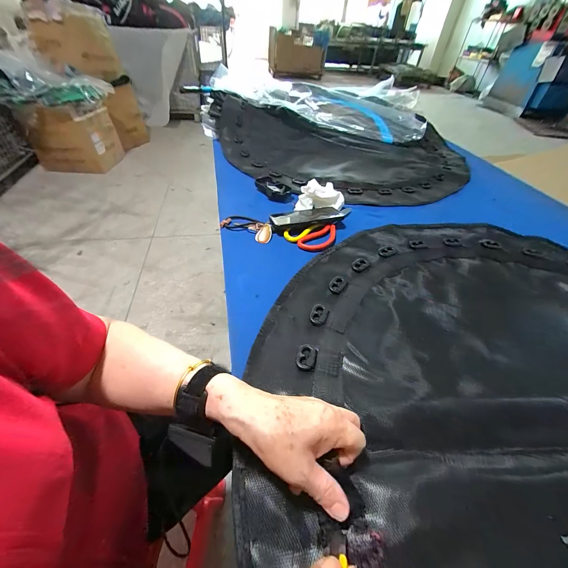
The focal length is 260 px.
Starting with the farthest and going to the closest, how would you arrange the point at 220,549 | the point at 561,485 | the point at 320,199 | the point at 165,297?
the point at 165,297 > the point at 220,549 > the point at 320,199 > the point at 561,485

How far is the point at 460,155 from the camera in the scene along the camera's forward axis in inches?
40.23

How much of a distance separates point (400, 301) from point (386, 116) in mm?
1048

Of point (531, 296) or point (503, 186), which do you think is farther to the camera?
point (503, 186)

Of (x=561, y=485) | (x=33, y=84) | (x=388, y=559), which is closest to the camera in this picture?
(x=388, y=559)

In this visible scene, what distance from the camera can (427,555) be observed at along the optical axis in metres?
0.24

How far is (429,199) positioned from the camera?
2.474ft

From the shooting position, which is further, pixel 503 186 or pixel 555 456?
pixel 503 186

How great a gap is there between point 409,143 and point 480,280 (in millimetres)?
738

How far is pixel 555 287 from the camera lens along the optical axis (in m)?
0.52

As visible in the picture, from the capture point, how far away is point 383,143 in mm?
1014

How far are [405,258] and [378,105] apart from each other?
941mm

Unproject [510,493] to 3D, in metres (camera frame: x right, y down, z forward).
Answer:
(0.232, 0.214, 0.271)

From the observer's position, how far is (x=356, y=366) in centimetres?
36.5

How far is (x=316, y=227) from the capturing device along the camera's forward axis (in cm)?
60.4

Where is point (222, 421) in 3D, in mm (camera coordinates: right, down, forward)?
(-59, 133, 256)

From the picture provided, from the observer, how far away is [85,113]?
1.85 meters

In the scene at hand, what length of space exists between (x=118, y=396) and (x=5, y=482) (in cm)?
14.4

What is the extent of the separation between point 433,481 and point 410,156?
1004 mm

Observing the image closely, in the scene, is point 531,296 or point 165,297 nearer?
point 531,296

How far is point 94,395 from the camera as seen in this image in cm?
31.8

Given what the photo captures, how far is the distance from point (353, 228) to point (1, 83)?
240.2 cm

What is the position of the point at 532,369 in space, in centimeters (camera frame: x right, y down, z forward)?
(36.4, 12.6, 38.9)
